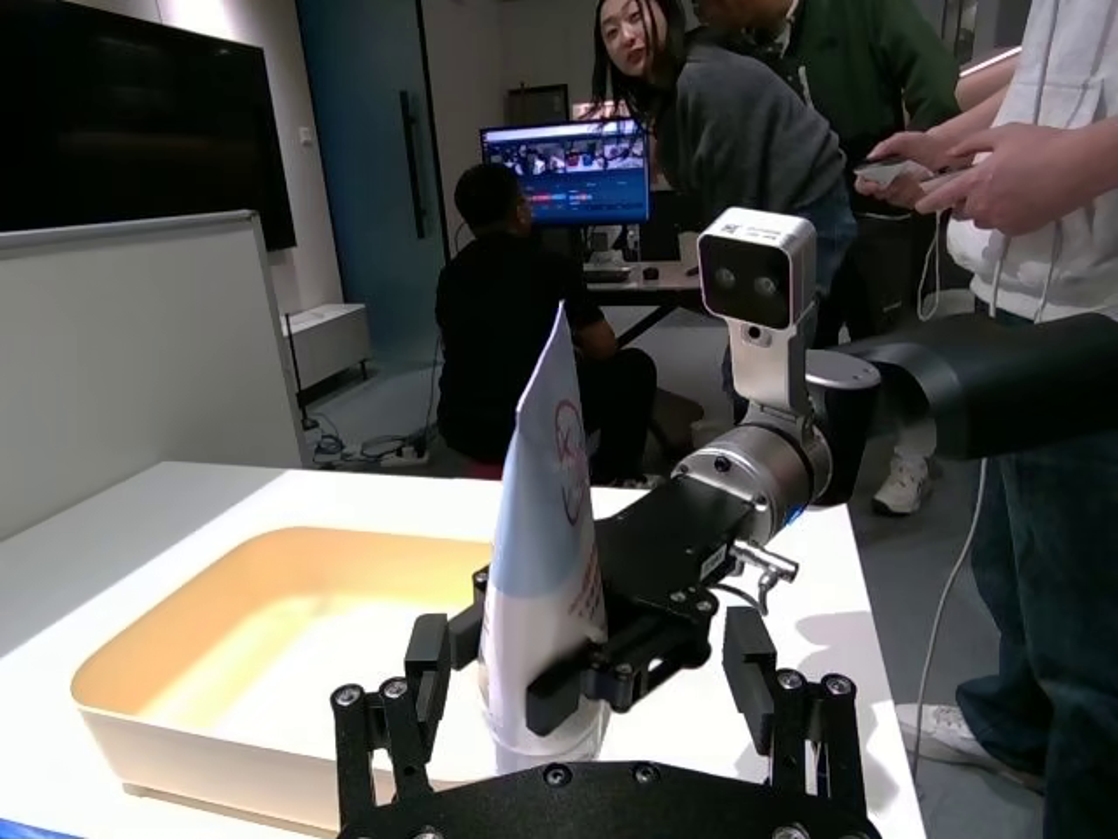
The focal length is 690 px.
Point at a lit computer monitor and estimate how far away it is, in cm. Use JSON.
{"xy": [563, 172], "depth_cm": 233.1}
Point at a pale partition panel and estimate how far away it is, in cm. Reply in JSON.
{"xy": [142, 350], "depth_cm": 98.3}
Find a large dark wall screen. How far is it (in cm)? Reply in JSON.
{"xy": [123, 114], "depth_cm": 253.6}
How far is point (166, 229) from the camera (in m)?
1.021
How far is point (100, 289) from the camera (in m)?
0.914
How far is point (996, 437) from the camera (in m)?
0.395
